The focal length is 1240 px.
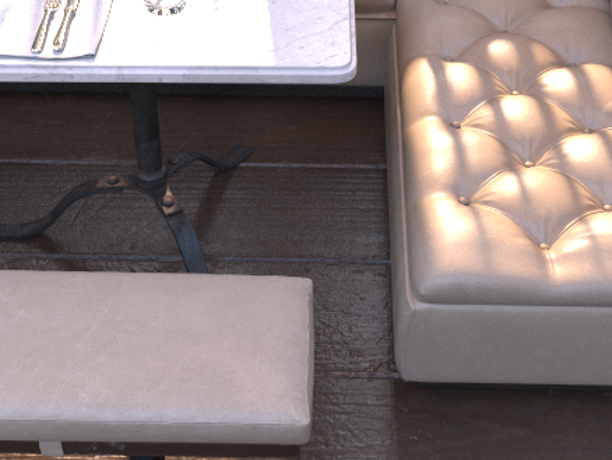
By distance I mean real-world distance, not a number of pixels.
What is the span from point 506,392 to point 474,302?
266mm

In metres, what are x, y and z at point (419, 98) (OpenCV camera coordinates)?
(0.23, -0.26, 2.48)

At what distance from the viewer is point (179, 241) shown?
8.01 ft

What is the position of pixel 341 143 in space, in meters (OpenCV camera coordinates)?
(0.08, -0.20, 2.87)

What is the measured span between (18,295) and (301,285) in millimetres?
435

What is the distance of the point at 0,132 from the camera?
9.54 feet

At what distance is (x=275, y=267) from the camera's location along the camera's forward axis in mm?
2545

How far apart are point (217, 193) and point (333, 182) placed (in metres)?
0.26

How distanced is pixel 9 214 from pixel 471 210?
1.05 metres

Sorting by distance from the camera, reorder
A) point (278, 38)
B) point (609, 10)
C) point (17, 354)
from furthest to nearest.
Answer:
1. point (609, 10)
2. point (278, 38)
3. point (17, 354)

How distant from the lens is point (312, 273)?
8.31ft

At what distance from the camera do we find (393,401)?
2.26m

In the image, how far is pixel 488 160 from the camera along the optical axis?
2307 millimetres

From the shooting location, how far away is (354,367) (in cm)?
233

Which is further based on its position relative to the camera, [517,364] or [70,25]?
[517,364]

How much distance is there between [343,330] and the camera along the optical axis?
7.89 feet

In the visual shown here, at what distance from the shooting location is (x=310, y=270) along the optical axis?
2538 millimetres

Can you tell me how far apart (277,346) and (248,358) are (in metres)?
0.05

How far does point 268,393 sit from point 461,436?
0.57 metres

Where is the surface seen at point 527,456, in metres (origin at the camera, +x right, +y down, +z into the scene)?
(0.39, 0.40, 2.17)

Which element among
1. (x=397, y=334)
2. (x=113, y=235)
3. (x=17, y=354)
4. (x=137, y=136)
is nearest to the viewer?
(x=17, y=354)

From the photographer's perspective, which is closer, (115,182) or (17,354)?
(17,354)

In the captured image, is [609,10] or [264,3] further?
[609,10]
